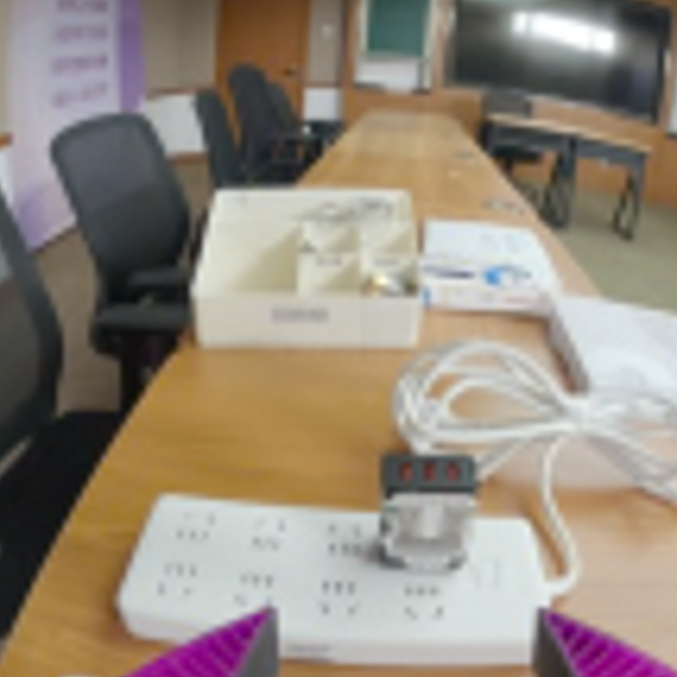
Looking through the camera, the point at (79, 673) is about 22.4 cm away.
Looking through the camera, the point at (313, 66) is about 507.9 cm away.
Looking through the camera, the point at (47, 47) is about 263.0 cm away.
